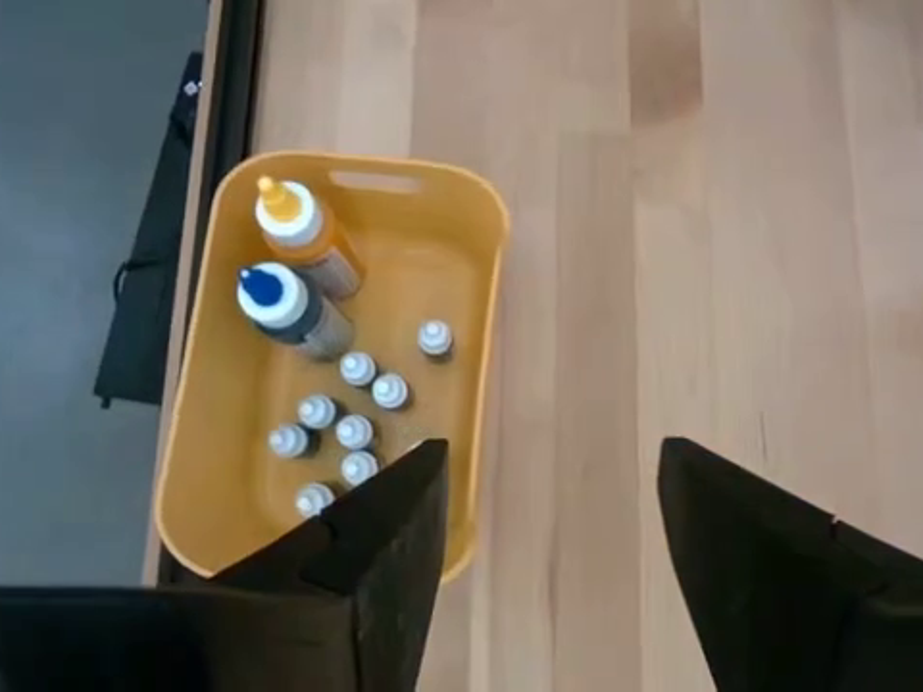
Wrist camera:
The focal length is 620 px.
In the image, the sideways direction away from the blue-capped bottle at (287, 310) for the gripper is right.
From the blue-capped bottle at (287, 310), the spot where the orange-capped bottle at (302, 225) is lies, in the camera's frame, 0 cm right, 4 cm up and 1 cm forward.
